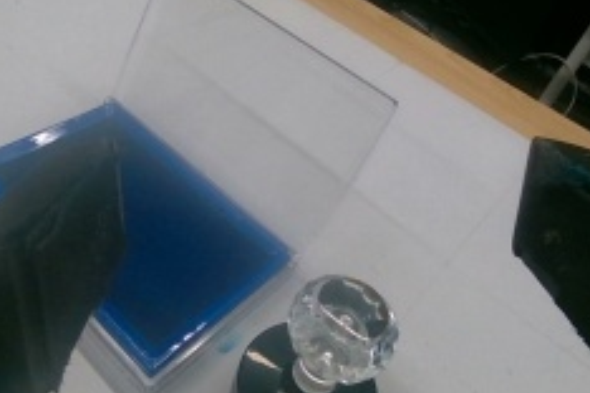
Query: Find the true width of the crystal knob at 341,321. (in centimetres) Tell me briefly.
Result: 3.1cm
Query: Tell me the distance from the viewpoint to the crystal knob at 341,321. (in centimetres) Tell me briefly.
Result: Looks like 16.4cm.
